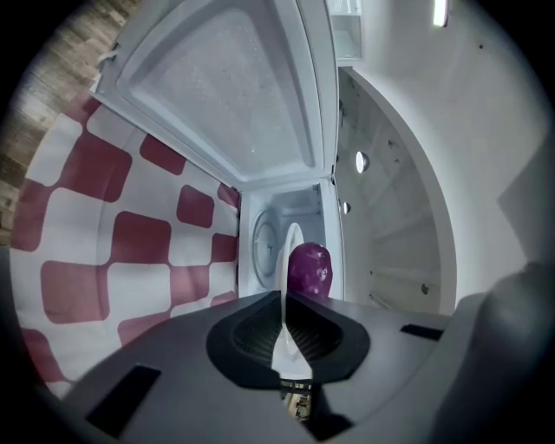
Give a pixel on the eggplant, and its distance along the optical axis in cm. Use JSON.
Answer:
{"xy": [310, 268], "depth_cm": 10.9}

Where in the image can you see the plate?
(293, 239)

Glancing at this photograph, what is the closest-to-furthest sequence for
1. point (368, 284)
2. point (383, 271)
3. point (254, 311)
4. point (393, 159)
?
point (254, 311) < point (393, 159) < point (383, 271) < point (368, 284)

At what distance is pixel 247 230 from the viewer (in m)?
0.31

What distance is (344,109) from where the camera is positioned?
3521mm

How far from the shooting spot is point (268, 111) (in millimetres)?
129

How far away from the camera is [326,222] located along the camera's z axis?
0.27 m

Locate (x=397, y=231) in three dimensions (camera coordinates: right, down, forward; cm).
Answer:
(315.2, 18.6, 278.3)

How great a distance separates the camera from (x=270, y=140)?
0.590 ft

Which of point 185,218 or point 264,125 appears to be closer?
point 264,125

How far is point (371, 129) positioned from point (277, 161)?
450.1cm

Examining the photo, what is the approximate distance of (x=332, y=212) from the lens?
0.27 m

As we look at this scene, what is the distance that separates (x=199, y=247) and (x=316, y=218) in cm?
42.4

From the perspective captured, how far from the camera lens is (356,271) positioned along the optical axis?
4.75m

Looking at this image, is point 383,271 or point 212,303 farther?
point 383,271

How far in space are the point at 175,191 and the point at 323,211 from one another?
28.4cm

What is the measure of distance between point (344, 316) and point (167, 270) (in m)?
0.23

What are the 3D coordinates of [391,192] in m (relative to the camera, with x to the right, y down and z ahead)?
(3.015, -0.839, 2.831)

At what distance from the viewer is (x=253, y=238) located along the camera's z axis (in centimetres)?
32.4
